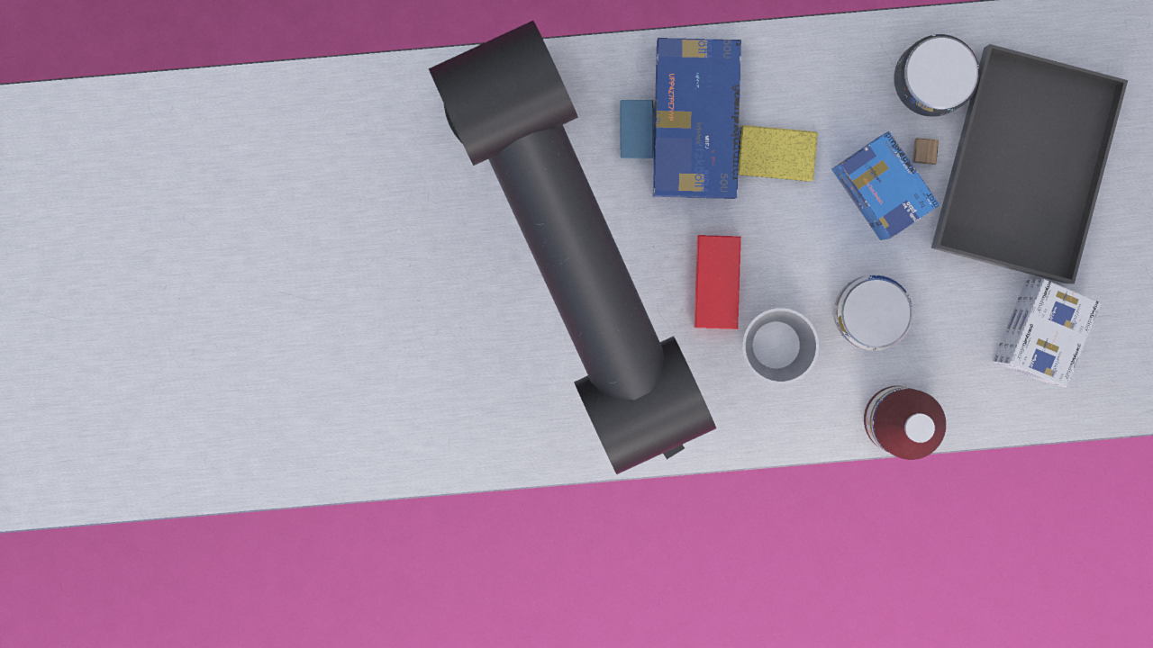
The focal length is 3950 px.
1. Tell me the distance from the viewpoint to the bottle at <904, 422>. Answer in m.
I'd say 4.17m.
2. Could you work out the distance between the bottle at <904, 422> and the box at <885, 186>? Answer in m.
They're about 0.28m apart.
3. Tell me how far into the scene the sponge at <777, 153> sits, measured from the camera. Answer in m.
4.41m or so.
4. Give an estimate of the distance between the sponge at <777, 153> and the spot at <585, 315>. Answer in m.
Roughly 0.59m in a straight line.
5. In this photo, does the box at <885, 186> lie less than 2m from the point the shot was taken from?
no
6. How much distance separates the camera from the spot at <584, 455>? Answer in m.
Somewhere near 4.44m.
